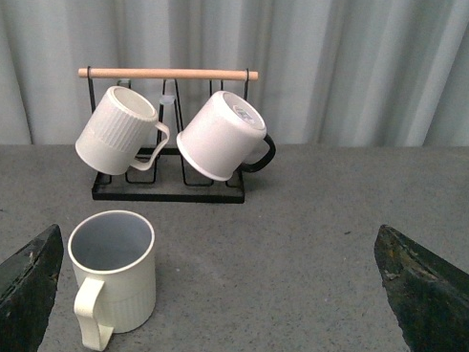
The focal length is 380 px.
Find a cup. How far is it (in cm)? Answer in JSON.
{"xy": [115, 284], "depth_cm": 33.5}
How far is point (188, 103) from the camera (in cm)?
63.8
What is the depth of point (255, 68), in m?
0.667
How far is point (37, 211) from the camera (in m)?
0.541
